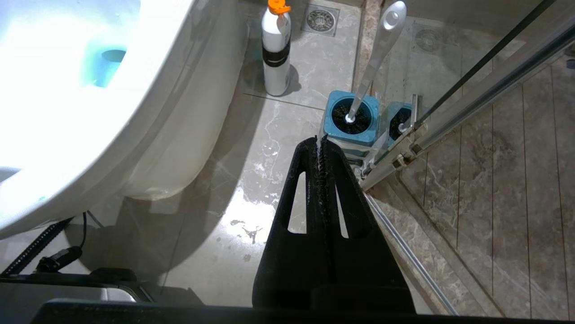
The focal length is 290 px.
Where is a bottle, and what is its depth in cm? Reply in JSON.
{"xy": [276, 50], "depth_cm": 58.8}
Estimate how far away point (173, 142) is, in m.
0.557
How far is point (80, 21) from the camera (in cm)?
47.5
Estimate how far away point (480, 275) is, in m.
0.638
